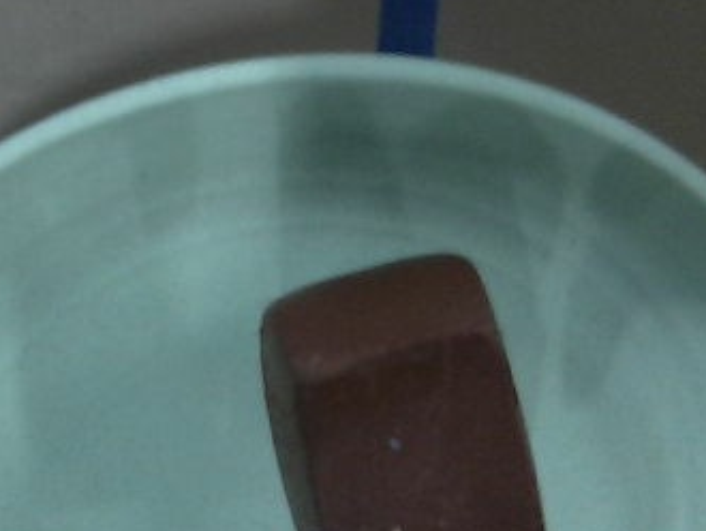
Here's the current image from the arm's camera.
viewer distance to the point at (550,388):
7 inches.
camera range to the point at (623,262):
7 inches.
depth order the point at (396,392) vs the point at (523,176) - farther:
The point at (523,176).
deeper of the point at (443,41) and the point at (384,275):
The point at (443,41).
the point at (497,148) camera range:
6 inches.
